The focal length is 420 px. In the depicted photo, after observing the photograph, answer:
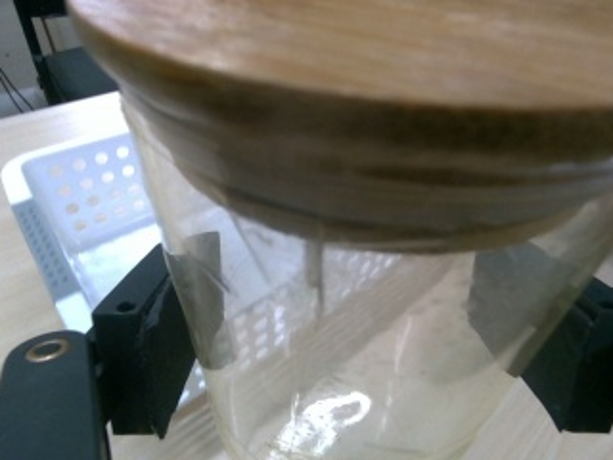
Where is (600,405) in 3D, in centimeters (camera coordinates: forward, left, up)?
(7.2, -5.1, -3.0)

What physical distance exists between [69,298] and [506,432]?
0.727ft

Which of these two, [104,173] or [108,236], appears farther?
[108,236]

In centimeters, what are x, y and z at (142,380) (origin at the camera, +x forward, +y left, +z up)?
(6.8, 2.7, -2.5)

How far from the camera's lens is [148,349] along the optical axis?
0.222 feet

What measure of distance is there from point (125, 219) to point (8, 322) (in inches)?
3.90

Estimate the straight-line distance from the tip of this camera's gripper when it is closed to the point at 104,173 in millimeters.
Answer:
228

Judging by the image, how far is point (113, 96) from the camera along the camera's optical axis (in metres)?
0.470

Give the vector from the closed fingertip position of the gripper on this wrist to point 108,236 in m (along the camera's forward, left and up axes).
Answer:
(0.189, 0.154, 0.003)

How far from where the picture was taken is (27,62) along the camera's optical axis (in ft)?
4.167

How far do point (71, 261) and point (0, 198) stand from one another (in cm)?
11.1

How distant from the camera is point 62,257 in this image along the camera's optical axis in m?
0.193

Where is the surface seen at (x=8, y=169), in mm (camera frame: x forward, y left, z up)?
(239, 173, 35)

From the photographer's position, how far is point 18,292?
26.7 cm

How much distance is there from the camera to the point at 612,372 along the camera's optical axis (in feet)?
0.229

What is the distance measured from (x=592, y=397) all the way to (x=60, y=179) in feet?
0.956

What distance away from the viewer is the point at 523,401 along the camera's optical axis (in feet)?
0.744

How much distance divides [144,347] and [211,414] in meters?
0.169

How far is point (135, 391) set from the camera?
6.8cm

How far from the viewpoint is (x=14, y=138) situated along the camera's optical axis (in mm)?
400

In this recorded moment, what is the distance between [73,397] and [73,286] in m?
0.147
